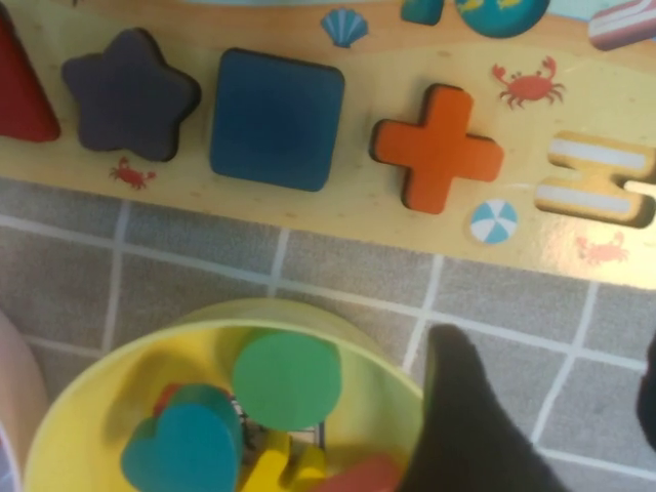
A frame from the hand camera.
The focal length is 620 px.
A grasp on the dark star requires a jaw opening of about 33 mm.
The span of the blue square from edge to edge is 34 mm.
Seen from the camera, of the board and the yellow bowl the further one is the board.
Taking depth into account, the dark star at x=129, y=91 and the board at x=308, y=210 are 59 mm apart.
